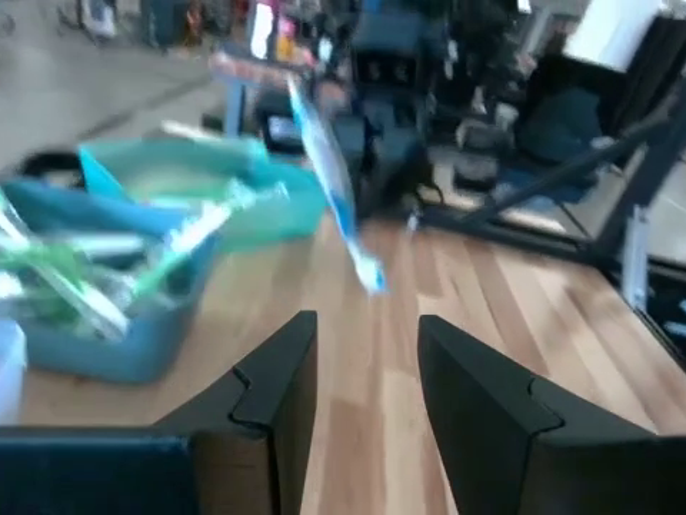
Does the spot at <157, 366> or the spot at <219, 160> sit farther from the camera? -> the spot at <219, 160>
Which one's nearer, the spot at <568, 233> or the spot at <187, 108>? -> the spot at <568, 233>
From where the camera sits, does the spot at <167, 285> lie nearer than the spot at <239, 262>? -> yes
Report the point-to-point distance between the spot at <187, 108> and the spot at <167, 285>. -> 414.9 centimeters
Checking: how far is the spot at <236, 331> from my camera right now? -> 41.3 centimeters
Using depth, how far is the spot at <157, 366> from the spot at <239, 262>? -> 19.8 centimeters
